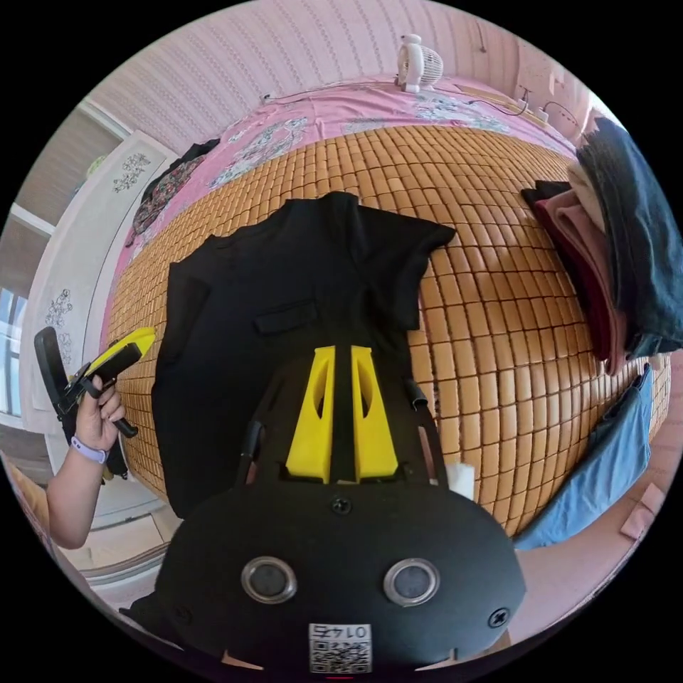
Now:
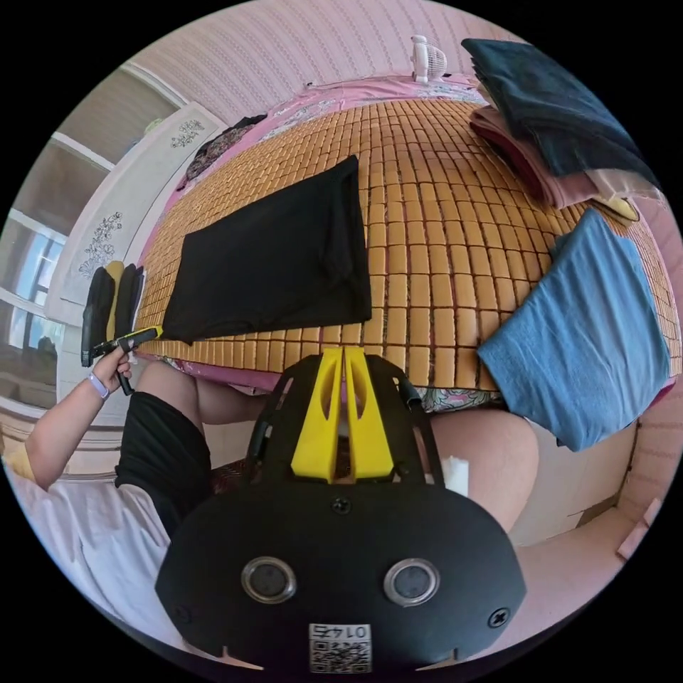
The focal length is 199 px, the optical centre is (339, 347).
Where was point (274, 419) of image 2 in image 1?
on the gripper
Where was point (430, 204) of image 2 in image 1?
[510, 412]
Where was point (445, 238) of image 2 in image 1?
[515, 461]
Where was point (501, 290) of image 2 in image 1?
[542, 494]
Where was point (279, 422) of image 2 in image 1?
on the gripper
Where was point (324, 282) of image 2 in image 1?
hidden
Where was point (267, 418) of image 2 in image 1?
on the gripper
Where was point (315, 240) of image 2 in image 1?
hidden
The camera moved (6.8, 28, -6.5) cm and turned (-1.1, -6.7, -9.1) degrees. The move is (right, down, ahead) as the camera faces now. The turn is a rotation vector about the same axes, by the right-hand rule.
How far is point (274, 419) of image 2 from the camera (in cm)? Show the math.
In image 1: it moves with the camera, so can't triangulate
Depth by eye ≈ 7.4 cm
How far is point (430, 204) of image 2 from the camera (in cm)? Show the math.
In image 1: (510, 412)
Lens distortion: too large to triangulate
Depth by eye ≈ 20.4 cm
